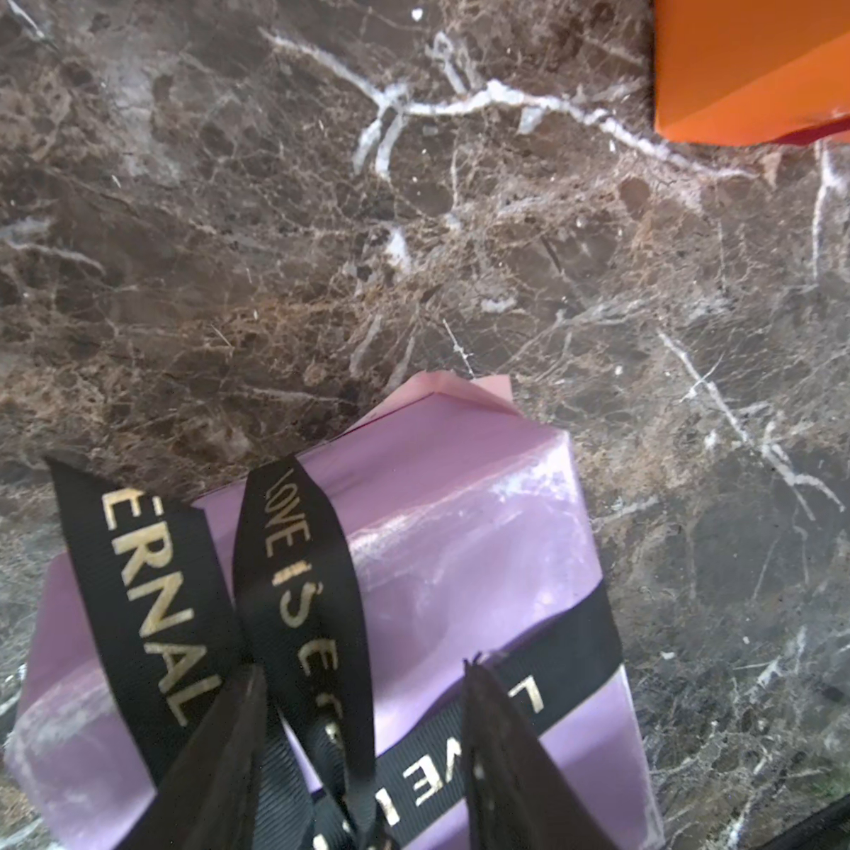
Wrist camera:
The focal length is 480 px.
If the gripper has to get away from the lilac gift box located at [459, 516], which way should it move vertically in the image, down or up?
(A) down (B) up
(A)
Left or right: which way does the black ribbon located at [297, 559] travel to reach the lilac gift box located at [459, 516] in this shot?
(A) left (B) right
(B)
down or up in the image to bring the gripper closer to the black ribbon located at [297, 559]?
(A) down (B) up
(B)
